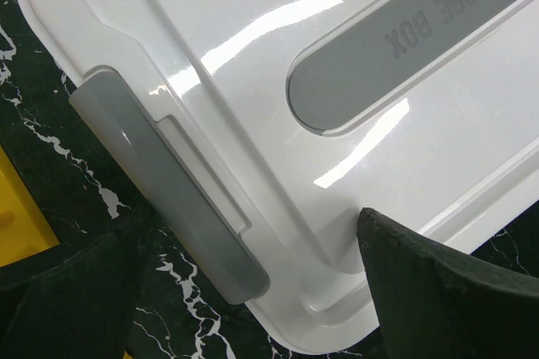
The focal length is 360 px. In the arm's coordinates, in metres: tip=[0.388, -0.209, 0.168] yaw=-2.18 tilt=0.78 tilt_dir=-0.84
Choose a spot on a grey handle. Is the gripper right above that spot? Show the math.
Grey handle: at (105, 102)
Going straight down, the gripper lands at: (254, 213)
Gap right in the image: about -0.056 m
Gap up in the image: about 0.045 m
Image right, in the arm's axes = (cos(yaw), sin(yaw)) = (cos(-2.18), sin(-2.18)) = (-0.572, -0.820)
Image up, in the arm's axes = (-sin(yaw), cos(yaw)) = (0.820, -0.572)
Move = gap right * image right + gap up * image up = -0.056 * (-0.572, -0.820) + 0.045 * (0.820, -0.572) = (0.069, 0.020) m
New position = tip + move = (0.388, -0.209) + (0.069, 0.020) = (0.457, -0.189) m
Length of the move = sqrt(0.069^2 + 0.020^2) = 0.072 m
Lined up (within 0.02 m)? 0.072 >= 0.02, so no
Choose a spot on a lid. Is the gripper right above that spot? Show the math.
Lid: at (398, 91)
Going straight down, the gripper lands at: (254, 213)
Gap right in the image: about 0.066 m
Gap up in the image: about 0.052 m
Image right, in the arm's axes = (cos(yaw), sin(yaw)) = (cos(-2.18), sin(-2.18)) = (-0.572, -0.820)
Image up, in the arm's axes = (-sin(yaw), cos(yaw)) = (0.820, -0.572)
Move = gap right * image right + gap up * image up = 0.066 * (-0.572, -0.820) + 0.052 * (0.820, -0.572) = (0.005, -0.084) m
New position = tip + move = (0.388, -0.209) + (0.005, -0.084) = (0.393, -0.293) m
Length of the move = sqrt(0.005^2 + (-0.084)^2) = 0.084 m
Lined up (within 0.02 m)? 0.084 >= 0.02, so no
